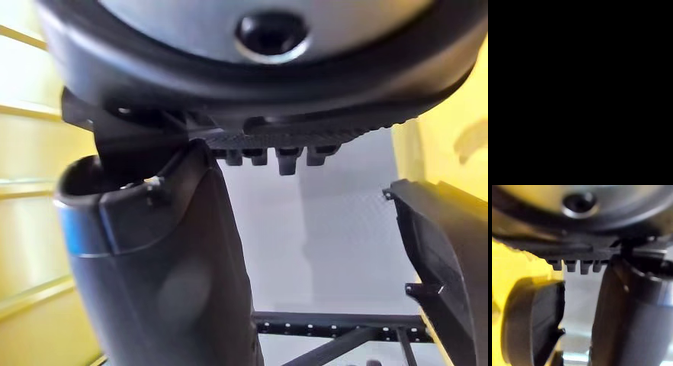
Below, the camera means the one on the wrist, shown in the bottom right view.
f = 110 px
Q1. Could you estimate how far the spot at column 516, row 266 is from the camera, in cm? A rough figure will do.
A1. Roughly 17 cm from the viewpoint.

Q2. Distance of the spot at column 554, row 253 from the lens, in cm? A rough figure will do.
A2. That's 6 cm.

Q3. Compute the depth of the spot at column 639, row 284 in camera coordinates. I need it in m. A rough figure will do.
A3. 0.04 m or so.

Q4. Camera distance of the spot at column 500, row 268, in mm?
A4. Estimated at 136 mm.

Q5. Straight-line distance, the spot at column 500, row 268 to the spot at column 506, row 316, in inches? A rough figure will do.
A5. Roughly 3 in in a straight line.

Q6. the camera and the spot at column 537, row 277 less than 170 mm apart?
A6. no

